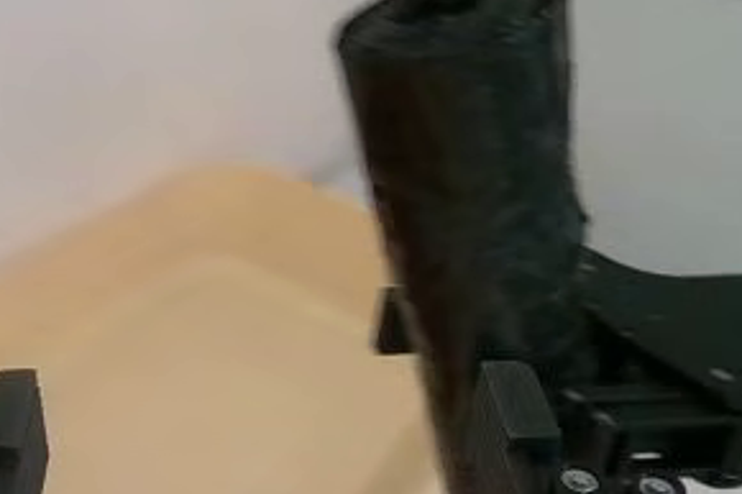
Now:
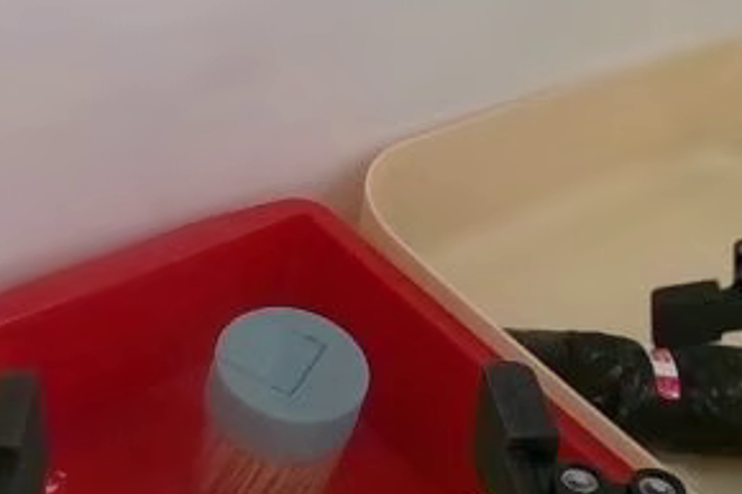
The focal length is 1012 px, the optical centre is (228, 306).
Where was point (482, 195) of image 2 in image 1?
out of view
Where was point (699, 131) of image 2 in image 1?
[183, 246]
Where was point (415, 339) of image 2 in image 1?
out of view
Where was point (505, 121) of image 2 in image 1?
out of view
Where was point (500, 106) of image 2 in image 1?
out of view
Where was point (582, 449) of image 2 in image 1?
out of view
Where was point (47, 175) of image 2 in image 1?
out of view
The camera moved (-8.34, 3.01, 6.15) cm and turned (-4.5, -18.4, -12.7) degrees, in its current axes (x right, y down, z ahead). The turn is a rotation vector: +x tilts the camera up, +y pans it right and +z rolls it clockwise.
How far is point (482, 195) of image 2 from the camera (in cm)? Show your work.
Same point in image 1: out of view, so can't triangulate
Depth by eye: about 51.1 cm
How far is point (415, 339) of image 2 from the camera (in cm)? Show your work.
Same point in image 1: out of view, so can't triangulate
Depth by eye: about 38.0 cm
